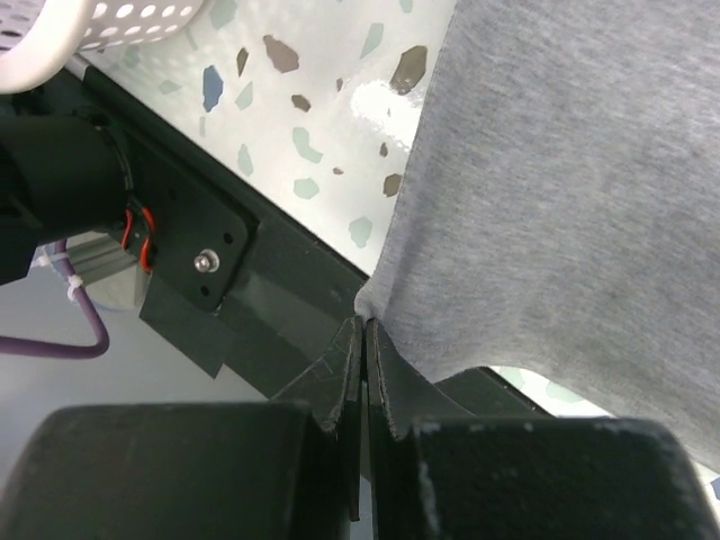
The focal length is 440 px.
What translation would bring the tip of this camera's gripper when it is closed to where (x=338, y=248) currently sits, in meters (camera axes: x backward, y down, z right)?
(-0.075, -0.033, -0.014)

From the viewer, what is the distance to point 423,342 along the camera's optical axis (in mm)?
189

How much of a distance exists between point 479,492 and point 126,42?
219mm

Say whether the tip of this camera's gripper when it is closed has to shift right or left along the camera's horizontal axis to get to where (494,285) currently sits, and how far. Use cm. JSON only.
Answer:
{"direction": "right", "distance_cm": 5.5}

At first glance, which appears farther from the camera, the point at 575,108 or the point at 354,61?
the point at 354,61

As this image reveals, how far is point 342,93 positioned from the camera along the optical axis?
196mm

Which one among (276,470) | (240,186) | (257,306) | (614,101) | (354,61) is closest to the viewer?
(276,470)

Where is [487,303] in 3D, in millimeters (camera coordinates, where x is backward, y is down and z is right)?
(-191, 11, 51)

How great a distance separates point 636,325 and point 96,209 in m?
0.263

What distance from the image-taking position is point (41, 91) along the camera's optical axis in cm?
25.0

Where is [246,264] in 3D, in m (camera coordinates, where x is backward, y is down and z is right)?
(-0.246, -0.007, -0.068)

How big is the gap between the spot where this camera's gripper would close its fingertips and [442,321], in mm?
51

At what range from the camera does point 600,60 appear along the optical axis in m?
0.156

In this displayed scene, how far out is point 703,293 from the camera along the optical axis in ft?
0.550

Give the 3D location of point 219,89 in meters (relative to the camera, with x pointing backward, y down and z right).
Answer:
(-0.218, -0.093, -0.074)

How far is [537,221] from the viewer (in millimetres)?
180

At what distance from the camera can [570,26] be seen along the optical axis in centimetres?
15.6

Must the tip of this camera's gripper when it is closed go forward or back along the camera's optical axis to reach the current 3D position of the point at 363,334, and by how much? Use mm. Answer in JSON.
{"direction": "back", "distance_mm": 22}

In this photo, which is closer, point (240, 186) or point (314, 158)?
point (314, 158)

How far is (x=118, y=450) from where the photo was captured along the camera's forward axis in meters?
0.031

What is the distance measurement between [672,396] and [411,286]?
118 mm

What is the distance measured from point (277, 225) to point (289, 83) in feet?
0.228

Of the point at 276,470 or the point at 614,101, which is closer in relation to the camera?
the point at 276,470

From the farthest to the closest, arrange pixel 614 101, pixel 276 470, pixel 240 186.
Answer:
1. pixel 240 186
2. pixel 614 101
3. pixel 276 470

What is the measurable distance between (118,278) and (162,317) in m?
0.041

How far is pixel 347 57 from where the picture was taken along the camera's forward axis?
0.620ft
